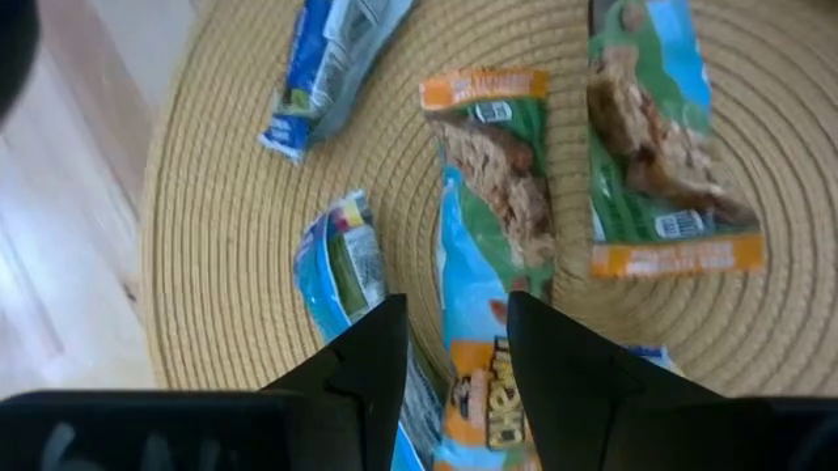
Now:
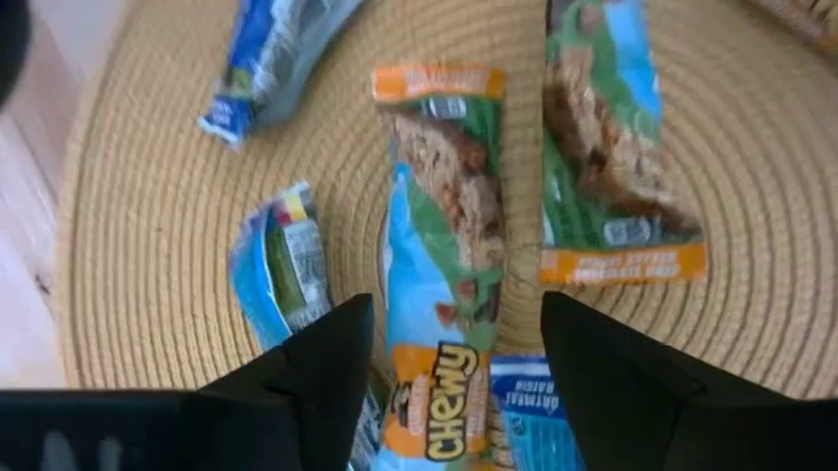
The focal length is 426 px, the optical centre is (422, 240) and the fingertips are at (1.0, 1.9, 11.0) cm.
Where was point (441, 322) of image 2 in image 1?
[496, 318]
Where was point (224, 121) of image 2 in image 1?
[283, 136]
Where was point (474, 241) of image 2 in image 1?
[525, 239]
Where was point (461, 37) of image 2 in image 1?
[503, 41]
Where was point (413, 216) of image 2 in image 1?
[464, 218]
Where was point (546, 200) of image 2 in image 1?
[595, 197]
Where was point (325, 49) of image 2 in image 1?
[373, 63]
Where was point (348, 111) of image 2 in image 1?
[397, 120]
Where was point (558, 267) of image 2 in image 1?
[609, 262]
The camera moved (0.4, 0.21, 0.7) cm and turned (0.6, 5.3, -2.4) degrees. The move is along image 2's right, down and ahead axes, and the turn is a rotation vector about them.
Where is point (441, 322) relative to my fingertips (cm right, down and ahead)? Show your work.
Same point in image 1: (496, 318)
Lens distortion: small
Without the rotation = (496, 318) rotated by (-0.6, -5.3, 2.4) degrees = (453, 324)
Parallax in x = 453 - 441 = 12 px
Pixels from centre = 453 - 422 = 31 px
Depth = (focal length * move right - pixels from centre * move ahead) / parallax = (426 * 0.4 - 31 * 0.7) / 12 = (170.4 - 21.7) / 12 = 148.7 / 12 = 12.4 cm
Right of the camera = (x - centre x) * depth / focal length = (441 - 422) * 12.4 / 426 = 0.6 cm
Down from the camera = (y - centre y) * depth / focal length = (322 - 240) * 12.4 / 426 = 2.4 cm
Offset = (right, down, depth) - fingertips = (0.6, 2.4, 12.4) - (1.0, 1.9, 11.0) = (-0.4, 0.5, 1.4) cm
Would closing now pinch that exact spot? maybe
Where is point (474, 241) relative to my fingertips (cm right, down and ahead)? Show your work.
Same point in image 1: (525, 239)
Lens distortion: small
Without the rotation = (525, 239) rotated by (-0.6, -5.3, 2.4) degrees = (484, 247)
Parallax in x = 484 - 474 = 10 px
Pixels from centre = 484 - 422 = 62 px
Depth = (focal length * move right - pixels from centre * move ahead) / parallax = (426 * 0.4 - 62 * 0.7) / 10 = (170.4 - 43.4) / 10 = 127 / 10 = 12.7 cm
Right of the camera = (x - centre x) * depth / focal length = (474 - 422) * 12.7 / 426 = 1.6 cm
Down from the camera = (y - centre y) * depth / focal length = (241 - 240) * 12.7 / 426 = 0.0 cm
Offset = (right, down, depth) - fingertips = (1.6, 0.0, 12.7) - (1.0, 1.9, 11.0) = (0.6, -1.9, 1.7) cm
Would closing now pinch that exact spot? no
